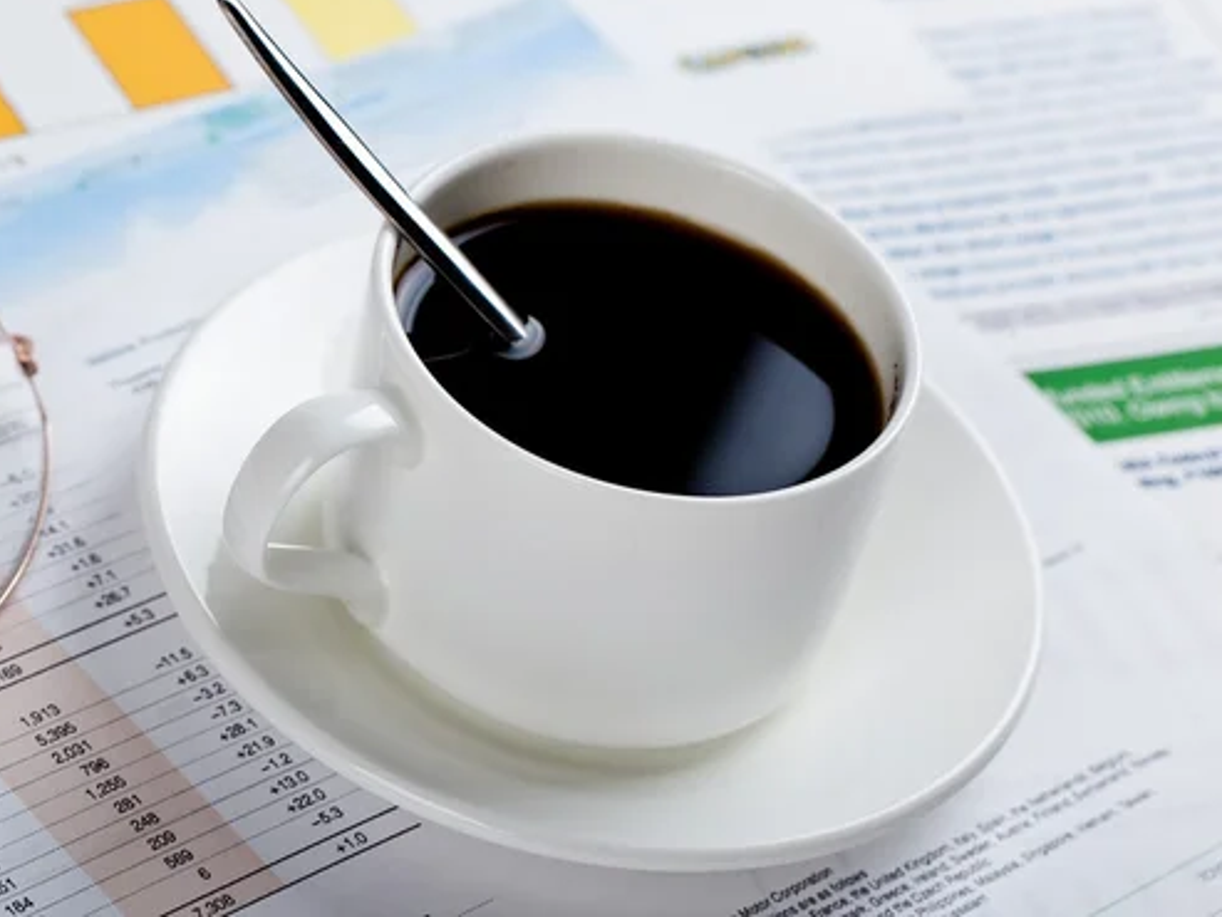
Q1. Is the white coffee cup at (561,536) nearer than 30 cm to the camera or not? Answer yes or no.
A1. no

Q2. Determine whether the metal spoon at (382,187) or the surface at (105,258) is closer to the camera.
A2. the metal spoon at (382,187)

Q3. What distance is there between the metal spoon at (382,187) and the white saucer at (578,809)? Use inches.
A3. 4.0 in

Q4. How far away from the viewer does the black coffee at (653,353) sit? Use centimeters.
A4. 43.5 cm

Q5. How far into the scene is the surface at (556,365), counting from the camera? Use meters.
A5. 0.429 m

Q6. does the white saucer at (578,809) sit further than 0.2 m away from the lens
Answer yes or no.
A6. yes

